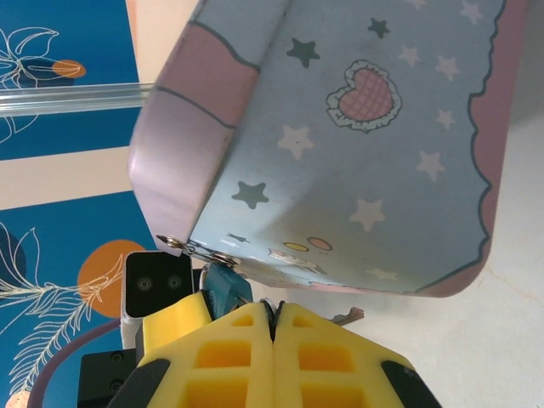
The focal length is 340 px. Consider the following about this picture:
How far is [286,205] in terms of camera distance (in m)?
0.073

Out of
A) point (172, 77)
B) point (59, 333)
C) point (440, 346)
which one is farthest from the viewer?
point (59, 333)

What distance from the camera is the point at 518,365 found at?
135 mm

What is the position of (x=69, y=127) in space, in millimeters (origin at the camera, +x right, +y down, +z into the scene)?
(-452, -171, 745)

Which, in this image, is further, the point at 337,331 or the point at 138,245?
the point at 138,245

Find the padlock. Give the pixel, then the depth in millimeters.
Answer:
[224,289], 119 millimeters

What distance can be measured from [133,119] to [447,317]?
31.11 inches

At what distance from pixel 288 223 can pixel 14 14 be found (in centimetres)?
69.3

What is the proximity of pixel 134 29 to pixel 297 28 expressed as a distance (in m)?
0.673

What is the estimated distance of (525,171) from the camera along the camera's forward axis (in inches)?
4.73

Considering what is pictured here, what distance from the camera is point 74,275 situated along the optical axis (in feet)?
2.232

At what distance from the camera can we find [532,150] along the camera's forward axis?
11.7 centimetres

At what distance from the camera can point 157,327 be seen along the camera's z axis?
0.129m

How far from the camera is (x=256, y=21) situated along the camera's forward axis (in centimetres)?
6.6

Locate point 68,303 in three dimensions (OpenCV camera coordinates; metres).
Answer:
(-0.407, 0.199, 0.666)

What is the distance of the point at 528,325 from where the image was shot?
0.129 metres

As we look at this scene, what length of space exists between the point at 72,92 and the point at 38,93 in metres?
0.066

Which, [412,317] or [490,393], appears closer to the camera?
[490,393]
